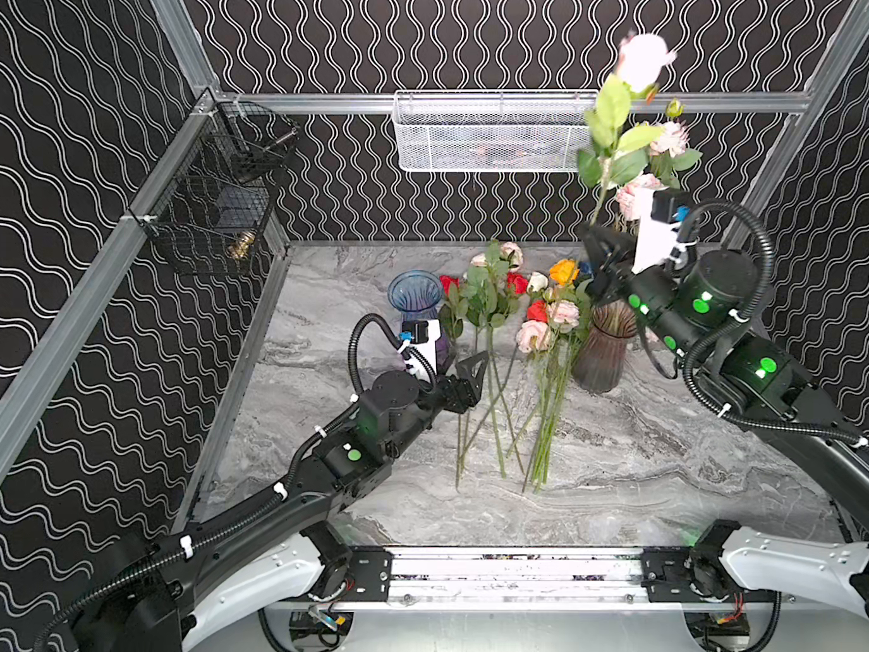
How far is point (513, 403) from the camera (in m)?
0.948
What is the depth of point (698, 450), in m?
0.889
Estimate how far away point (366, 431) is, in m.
0.587
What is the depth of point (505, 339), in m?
1.033
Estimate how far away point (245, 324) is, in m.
1.104
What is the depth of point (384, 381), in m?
0.578
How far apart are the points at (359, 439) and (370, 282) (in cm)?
58.3
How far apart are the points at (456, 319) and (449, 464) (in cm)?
31.8
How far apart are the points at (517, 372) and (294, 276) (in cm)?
59.8
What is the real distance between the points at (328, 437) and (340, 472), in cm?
6.1
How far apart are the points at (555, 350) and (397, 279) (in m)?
0.367
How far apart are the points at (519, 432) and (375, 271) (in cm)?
53.2
